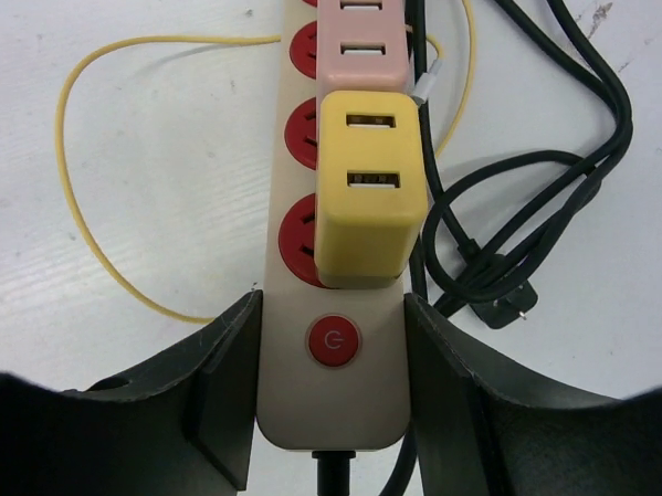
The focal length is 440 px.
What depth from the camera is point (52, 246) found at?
0.243m

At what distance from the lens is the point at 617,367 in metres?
0.275

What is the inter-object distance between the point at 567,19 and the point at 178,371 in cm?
29.6

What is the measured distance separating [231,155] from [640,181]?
256 millimetres

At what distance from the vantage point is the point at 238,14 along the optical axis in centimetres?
24.8

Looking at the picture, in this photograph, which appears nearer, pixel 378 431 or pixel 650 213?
pixel 378 431

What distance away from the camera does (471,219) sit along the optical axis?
10.34 inches

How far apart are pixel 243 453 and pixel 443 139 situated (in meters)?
0.209

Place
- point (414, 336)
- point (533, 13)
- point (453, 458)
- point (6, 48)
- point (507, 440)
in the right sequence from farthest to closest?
point (533, 13), point (6, 48), point (414, 336), point (453, 458), point (507, 440)

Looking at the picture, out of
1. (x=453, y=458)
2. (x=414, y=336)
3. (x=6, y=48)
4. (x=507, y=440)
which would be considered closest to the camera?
(x=507, y=440)

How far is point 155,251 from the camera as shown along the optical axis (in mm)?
248

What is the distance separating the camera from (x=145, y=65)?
0.803ft

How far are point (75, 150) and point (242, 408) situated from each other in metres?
0.199

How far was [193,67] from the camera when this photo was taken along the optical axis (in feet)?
0.810

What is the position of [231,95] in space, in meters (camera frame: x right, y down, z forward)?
(-0.057, -0.087, 0.249)

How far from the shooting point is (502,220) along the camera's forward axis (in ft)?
0.867

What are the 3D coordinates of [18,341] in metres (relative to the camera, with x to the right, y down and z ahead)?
(-0.175, 0.053, 0.243)

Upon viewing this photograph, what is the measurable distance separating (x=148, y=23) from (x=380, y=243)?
0.215 m

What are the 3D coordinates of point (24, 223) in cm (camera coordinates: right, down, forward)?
(-17.0, -1.3, 24.1)

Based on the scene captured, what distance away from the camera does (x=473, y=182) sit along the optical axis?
0.836 feet

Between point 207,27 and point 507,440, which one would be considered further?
point 207,27

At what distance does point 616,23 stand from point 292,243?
0.887 ft

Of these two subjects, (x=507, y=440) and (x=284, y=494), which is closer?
(x=507, y=440)
